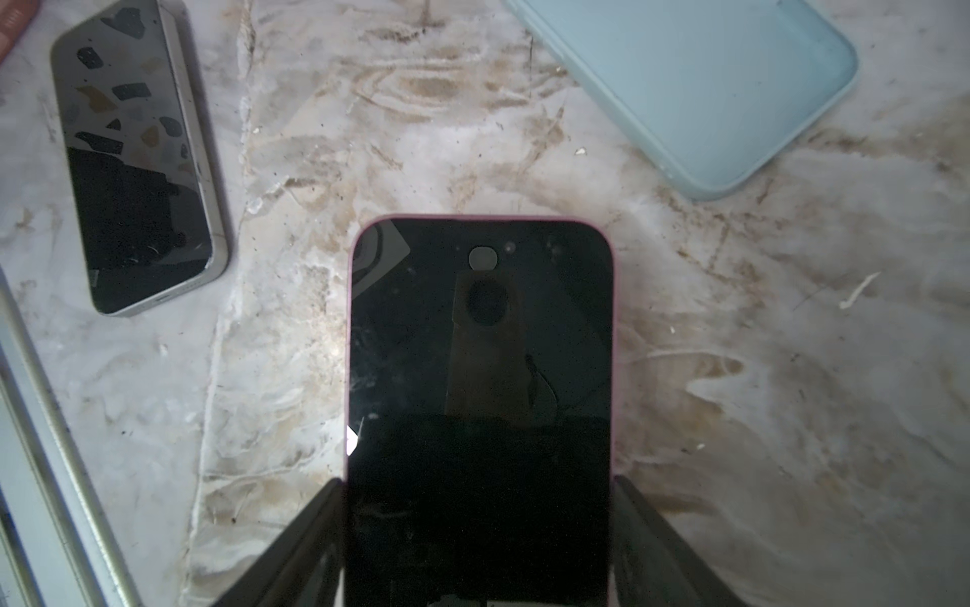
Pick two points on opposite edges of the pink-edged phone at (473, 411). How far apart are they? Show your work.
Real span ≈ 7.2 cm
Endpoints: (347, 410), (610, 414)
Span in pixels = √((610 − 347)² + (414 − 410)²) = 263 px
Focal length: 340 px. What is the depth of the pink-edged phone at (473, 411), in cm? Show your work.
Distance = focal length × real span / span in pixels = 340 × 7.2 / 263 = 9.3 cm
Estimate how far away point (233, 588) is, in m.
0.060
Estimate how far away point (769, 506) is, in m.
0.119
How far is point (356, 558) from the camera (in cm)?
9.1
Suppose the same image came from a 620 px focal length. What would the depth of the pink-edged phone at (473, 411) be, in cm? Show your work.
Distance = focal length × real span / span in pixels = 620 × 7.2 / 263 = 17.0 cm
